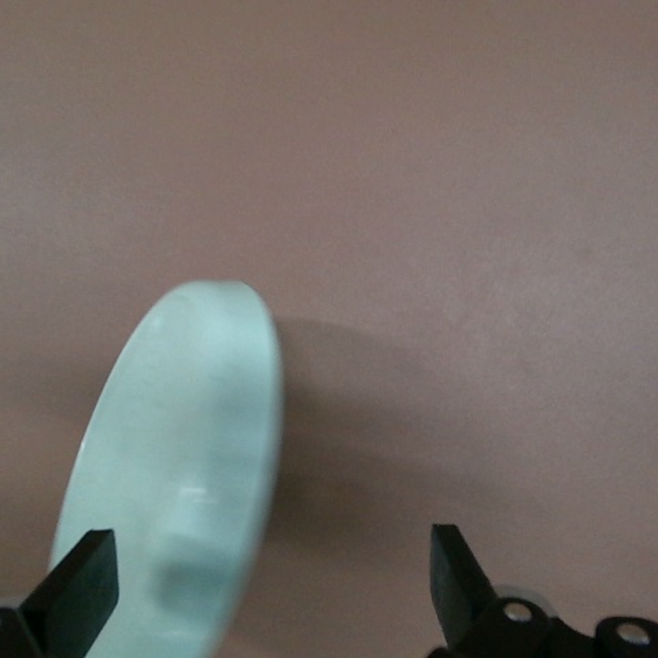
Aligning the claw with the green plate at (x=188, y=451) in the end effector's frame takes 3.0 centimetres to the left and 2.2 centimetres up.
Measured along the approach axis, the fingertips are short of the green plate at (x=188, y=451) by 1.5 centimetres.
